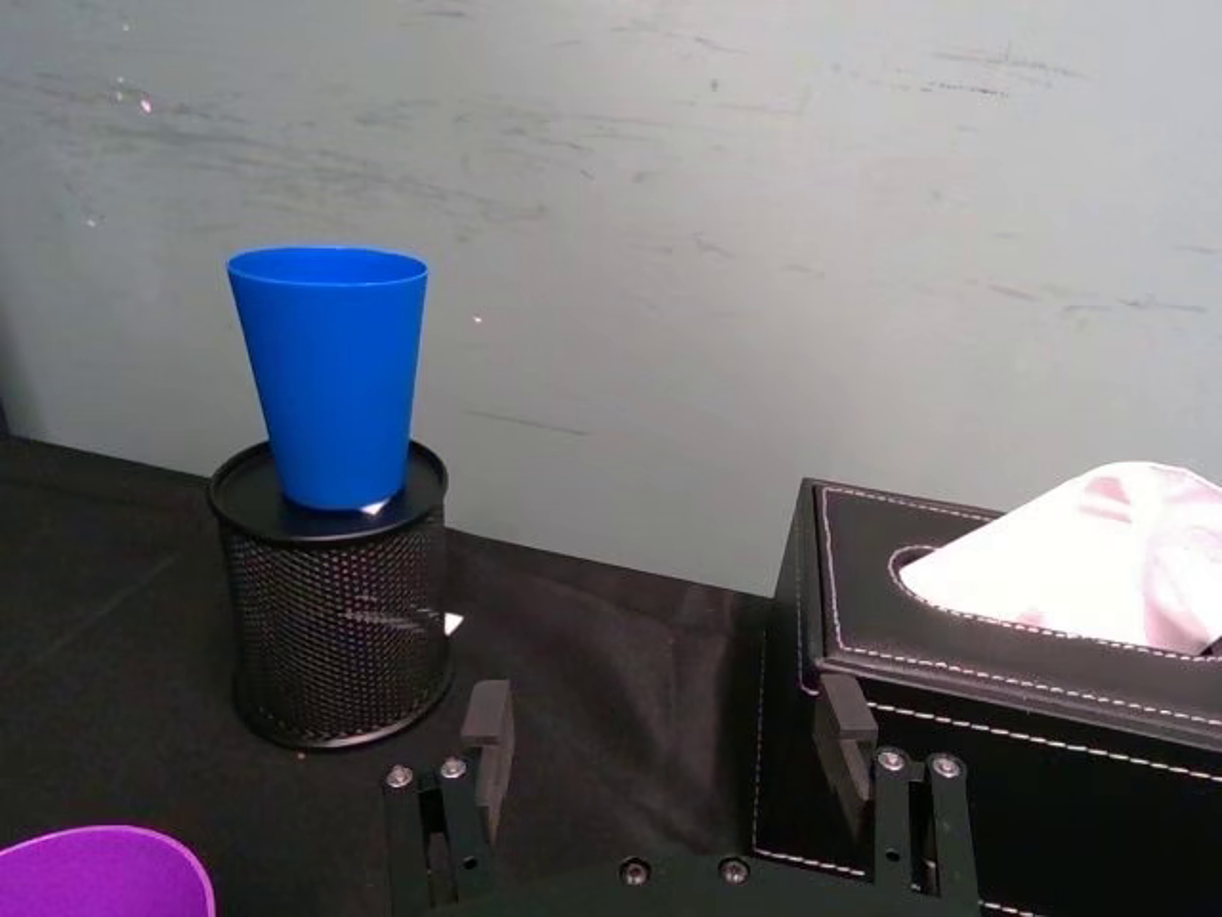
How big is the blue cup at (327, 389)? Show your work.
Real size ≈ 9.8 cm
Opposite edges: (327, 247), (327, 509)
Size in the image = 509 − 247 = 262 px
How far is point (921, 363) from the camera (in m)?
0.589
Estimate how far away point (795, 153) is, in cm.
54.9
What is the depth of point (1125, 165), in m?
0.502
